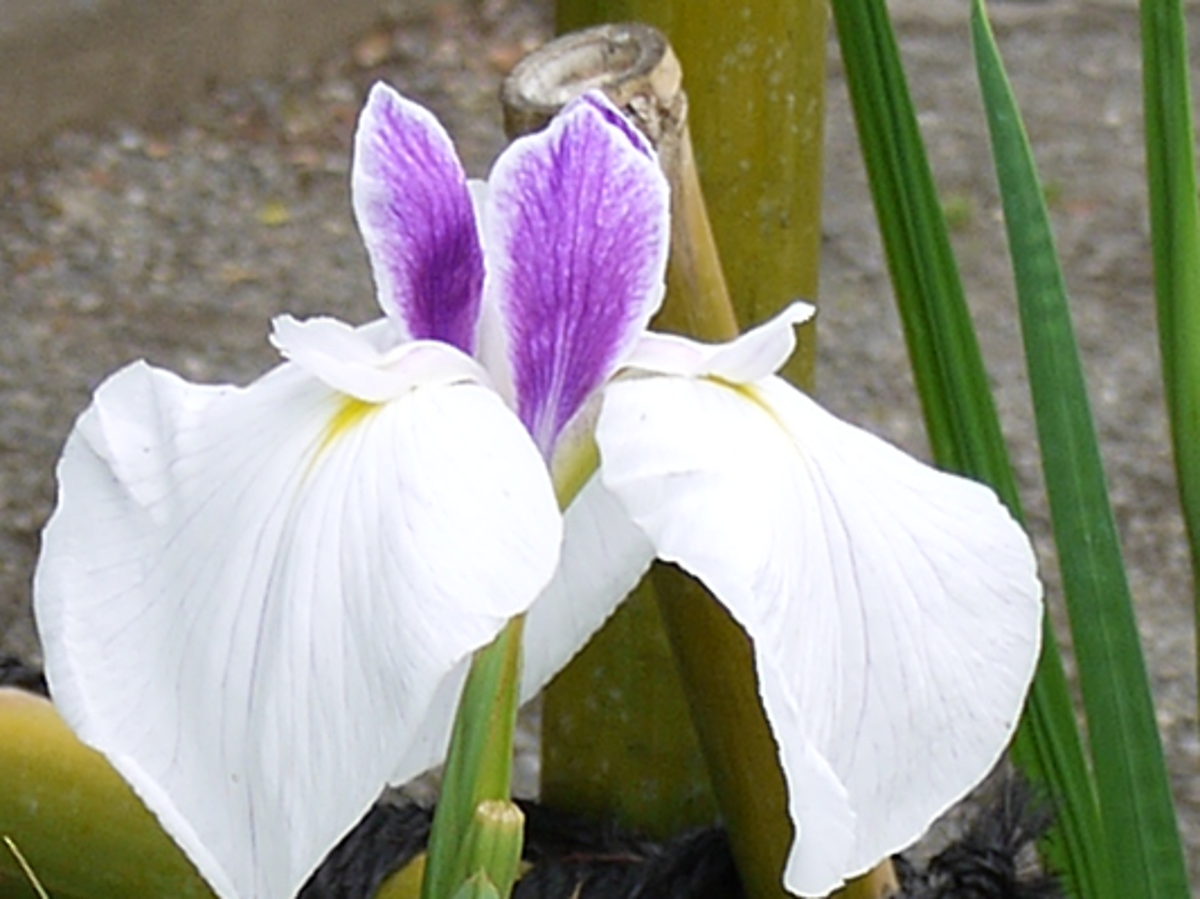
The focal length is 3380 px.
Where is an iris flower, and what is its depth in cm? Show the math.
Location: (496, 512)
Edge pixels: (50, 526), (1023, 539)
Span in the image = sqrt((1023 - 50)^2 + (539 - 526)^2) = 973 px
Physical span: about 13.8 cm
Depth = focal length * physical span / span in the image = 3380 * 13.8 / 973 = 47.9 cm
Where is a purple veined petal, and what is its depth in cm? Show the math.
Location: (575, 257)
Edge pixels: (548, 451), (593, 95)
Span in the image = sqrt((593 - 548)^2 + (451 - 95)^2) = 359 px
Physical span: about 5.3 cm
Depth = focal length * physical span / span in the image = 3380 * 5.3 / 359 = 49.9 cm
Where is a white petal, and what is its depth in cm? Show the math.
Location: (280, 598)
Edge pixels: (140, 791), (433, 386)
Span in the image = sqrt((433 - 140)^2 + (791 - 386)^2) = 500 px
Physical span: about 7.0 cm
Depth = focal length * physical span / span in the image = 3380 * 7.0 / 500 = 47.3 cm
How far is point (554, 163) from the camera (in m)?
0.498
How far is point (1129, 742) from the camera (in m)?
0.623
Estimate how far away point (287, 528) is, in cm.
47.6
